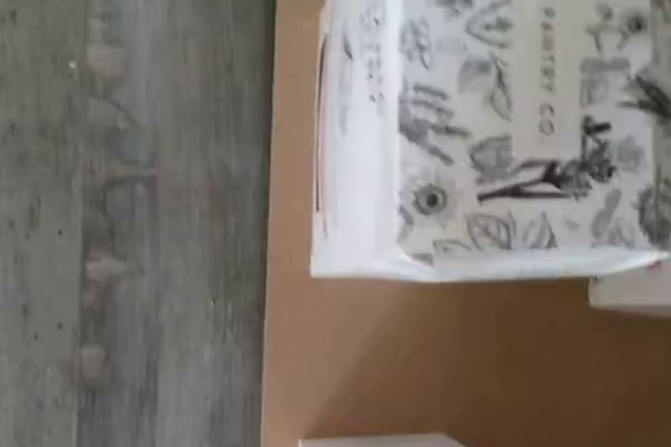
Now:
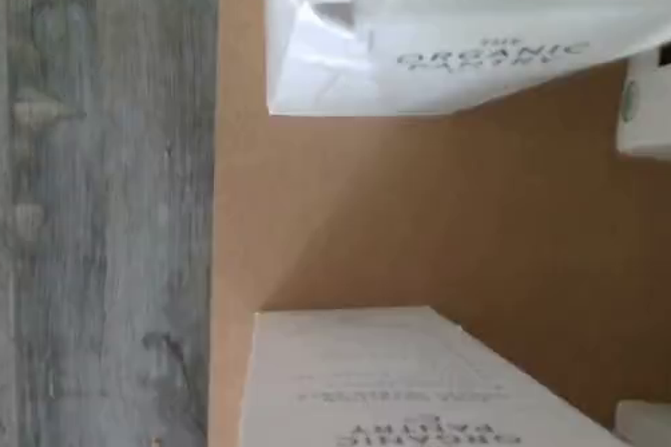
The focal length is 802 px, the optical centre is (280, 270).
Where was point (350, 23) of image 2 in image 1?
[431, 263]
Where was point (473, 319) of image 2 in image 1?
[480, 445]
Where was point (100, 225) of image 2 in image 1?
[154, 364]
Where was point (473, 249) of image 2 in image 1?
[478, 386]
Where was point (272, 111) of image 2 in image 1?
[313, 274]
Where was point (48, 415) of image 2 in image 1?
out of view
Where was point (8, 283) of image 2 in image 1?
[72, 415]
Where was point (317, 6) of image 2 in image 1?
[412, 254]
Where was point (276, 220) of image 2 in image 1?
[315, 362]
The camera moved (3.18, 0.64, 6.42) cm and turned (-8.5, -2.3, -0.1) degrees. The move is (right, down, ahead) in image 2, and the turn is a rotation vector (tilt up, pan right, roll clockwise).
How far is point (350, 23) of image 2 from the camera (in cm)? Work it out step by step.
Match in image 1: (431, 263)
Lens distortion: small
Corrected for the turn = (431, 263) rotated by (8.5, 2.3, 0.1) degrees = (467, 143)
Parallax in y = 143 - 23 = 120 px
Pixels from centre = 143 - 270 = -127 px
Depth = (focal length * move down - pixels from centre * move ahead) / parallax = (802 * 0.64 - (-127) * 6.42) / 120 = (513.28 - (-815.34)) / 120 = 1328.62 / 120 = 11.1 cm
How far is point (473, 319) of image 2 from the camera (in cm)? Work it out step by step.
Match in image 1: (480, 445)
Lens distortion: small
Corrected for the turn = (480, 445) rotated by (8.5, 2.3, 0.1) degrees = (510, 325)
Parallax in x = 510 - 473 = 37 px
Pixels from centre = 510 - 280 = 230 px
Depth = (focal length * move right - pixels from centre * move ahead) / parallax = (802 * 3.18 - 230 * 6.42) / 37 = (2550.36 - 1476.6) / 37 = 1073.76 / 37 = 29.0 cm
